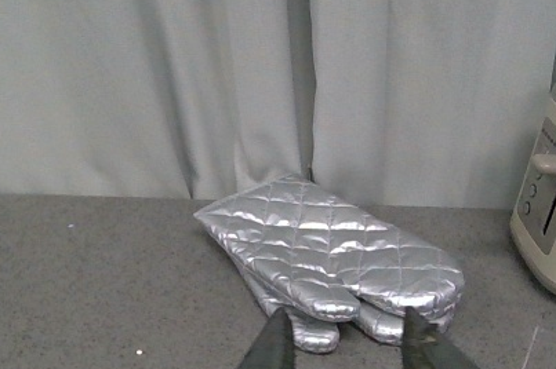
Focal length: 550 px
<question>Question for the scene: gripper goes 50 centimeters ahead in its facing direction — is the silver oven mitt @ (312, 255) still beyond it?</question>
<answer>No.</answer>
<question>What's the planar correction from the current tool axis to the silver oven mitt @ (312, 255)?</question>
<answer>1.6 centimeters right, 23.2 centimeters down.</answer>
